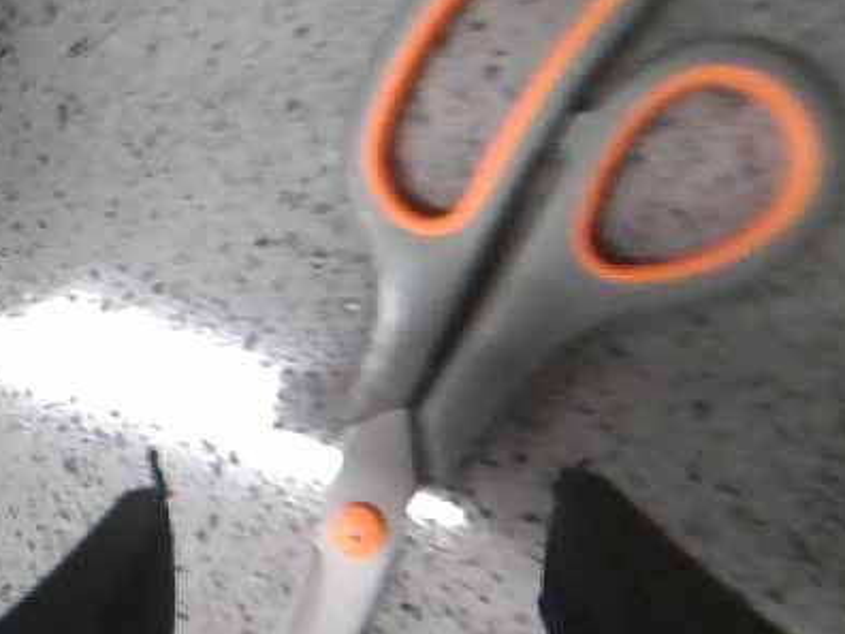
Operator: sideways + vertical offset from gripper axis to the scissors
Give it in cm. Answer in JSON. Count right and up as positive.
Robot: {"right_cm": 1.9, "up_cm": 0.1}
